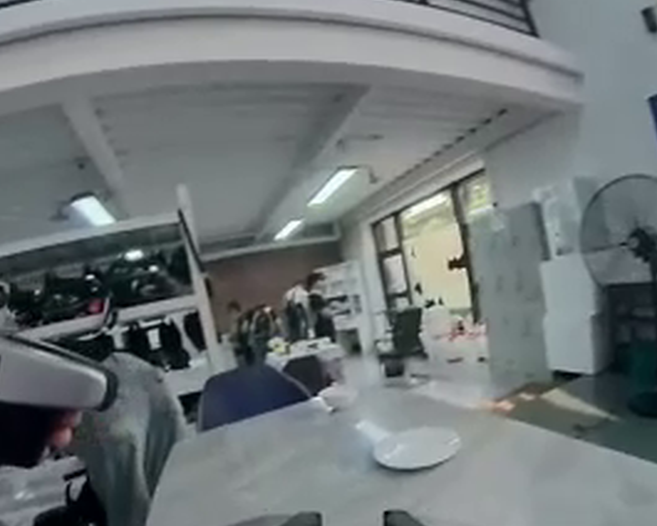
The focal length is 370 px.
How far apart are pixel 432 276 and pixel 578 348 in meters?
2.534

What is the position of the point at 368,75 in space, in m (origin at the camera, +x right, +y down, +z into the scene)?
(0.247, -1.236, 2.407)

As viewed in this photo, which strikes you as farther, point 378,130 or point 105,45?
point 378,130

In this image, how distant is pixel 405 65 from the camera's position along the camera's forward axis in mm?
2384

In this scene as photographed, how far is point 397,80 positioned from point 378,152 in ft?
6.806

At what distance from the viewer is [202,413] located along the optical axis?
1308 mm

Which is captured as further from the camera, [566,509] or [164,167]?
[164,167]

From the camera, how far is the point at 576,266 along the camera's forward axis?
2858mm

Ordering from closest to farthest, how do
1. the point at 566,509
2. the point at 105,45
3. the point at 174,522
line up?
the point at 566,509
the point at 174,522
the point at 105,45

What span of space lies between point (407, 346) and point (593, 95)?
337.7 centimetres

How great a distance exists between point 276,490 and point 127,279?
1521 mm

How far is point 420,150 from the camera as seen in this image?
4731 mm

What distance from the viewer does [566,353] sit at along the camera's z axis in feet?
9.610

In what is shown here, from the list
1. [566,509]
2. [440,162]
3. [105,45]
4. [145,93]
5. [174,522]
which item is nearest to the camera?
[566,509]

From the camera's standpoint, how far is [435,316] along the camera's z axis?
5118mm

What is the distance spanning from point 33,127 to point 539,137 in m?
4.459

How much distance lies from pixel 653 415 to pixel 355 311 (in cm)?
372.8

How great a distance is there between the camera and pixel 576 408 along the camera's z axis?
212.7 centimetres

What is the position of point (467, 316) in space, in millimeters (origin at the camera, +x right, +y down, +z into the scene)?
(1969, 720, 5080)

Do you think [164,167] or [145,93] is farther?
[164,167]

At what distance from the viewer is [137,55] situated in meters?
1.827

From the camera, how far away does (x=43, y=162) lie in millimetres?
2865

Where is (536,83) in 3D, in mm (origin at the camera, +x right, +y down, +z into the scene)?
(1693, -1558, 2826)
